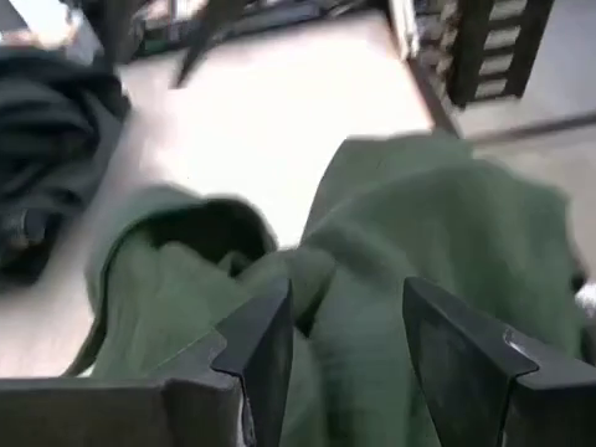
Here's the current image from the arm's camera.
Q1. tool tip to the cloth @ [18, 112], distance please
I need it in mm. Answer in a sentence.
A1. The separation between the fingertips and the cloth @ [18, 112] measures 327 mm.

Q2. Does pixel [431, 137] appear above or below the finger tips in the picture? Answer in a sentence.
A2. Pixel [431, 137] appears above the finger tips in the picture.

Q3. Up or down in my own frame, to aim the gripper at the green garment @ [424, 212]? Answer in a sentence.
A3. In gripper coordinates, the vertical direction toward the green garment @ [424, 212] is down.

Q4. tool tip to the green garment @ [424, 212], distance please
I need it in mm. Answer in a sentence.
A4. The separation between the fingertips and the green garment @ [424, 212] measures 160 mm.

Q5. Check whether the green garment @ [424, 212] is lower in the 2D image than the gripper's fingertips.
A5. No.

